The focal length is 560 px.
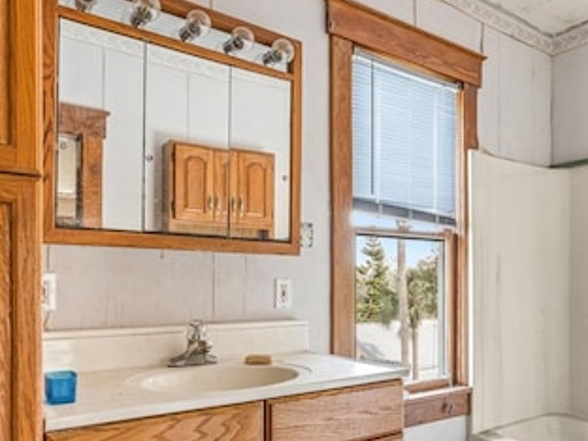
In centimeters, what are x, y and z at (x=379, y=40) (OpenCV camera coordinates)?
(38, -76, 249)

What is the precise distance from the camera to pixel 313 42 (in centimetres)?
231

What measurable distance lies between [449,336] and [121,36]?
6.36ft

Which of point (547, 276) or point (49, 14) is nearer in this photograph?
point (49, 14)

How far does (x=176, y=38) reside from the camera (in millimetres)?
1937

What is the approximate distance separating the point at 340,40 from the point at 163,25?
77 cm

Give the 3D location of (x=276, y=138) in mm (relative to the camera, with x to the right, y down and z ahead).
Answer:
(-58, -292, 2117)

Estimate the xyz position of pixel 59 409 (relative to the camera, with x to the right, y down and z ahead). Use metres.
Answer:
(-0.49, 0.40, 1.16)

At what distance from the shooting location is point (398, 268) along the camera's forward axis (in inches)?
104

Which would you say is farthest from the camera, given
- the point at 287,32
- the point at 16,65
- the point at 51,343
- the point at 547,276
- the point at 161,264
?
the point at 547,276

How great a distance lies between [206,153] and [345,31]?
0.85m

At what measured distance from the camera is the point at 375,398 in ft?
5.21

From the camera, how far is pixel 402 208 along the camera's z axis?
8.39ft

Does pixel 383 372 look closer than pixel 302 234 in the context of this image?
Yes

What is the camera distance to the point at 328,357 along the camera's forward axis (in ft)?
6.37

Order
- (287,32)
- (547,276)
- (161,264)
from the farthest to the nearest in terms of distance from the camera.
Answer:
1. (547,276)
2. (287,32)
3. (161,264)

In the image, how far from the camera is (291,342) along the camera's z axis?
6.78 ft

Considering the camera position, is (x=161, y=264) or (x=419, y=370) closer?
(x=161, y=264)

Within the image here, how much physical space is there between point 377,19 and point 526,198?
4.11 feet

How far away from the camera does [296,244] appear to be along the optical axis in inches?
82.6

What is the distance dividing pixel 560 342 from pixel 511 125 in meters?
1.25

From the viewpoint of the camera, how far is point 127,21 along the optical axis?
1852 millimetres

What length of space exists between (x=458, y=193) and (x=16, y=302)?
2.19 metres
